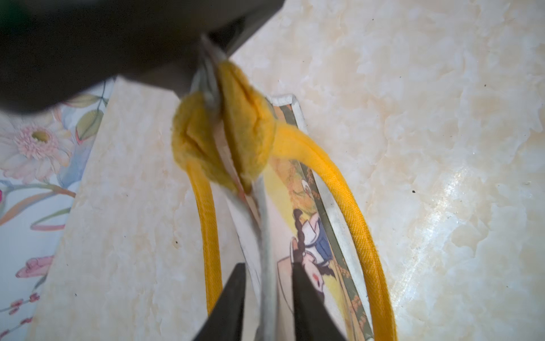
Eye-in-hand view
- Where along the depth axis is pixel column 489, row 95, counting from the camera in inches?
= 8.5
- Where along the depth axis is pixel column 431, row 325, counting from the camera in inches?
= 8.8
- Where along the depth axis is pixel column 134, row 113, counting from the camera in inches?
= 14.1
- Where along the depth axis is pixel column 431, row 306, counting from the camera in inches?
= 8.8
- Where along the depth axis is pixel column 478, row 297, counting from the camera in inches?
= 8.4
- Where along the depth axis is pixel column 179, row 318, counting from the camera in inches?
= 12.5
